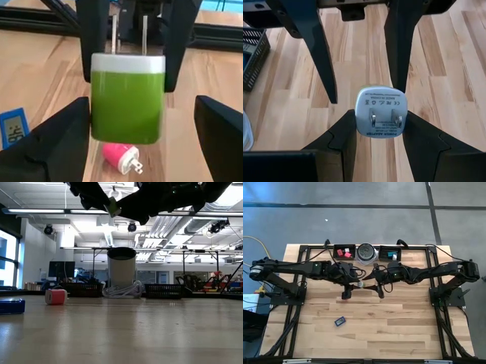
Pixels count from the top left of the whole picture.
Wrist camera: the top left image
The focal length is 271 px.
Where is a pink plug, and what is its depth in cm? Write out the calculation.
Pixel: (121, 157)
Opposite edges: (105, 159), (138, 159)
Size in pixels = 138 - 105 = 33 px
Real size: about 4.0 cm
Distance from the camera = focal length * real size / size in pixels = 271 * 4.0 / 33 = 32.8 cm
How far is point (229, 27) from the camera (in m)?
0.58
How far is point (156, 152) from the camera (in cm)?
34.5
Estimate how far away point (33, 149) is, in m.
0.06
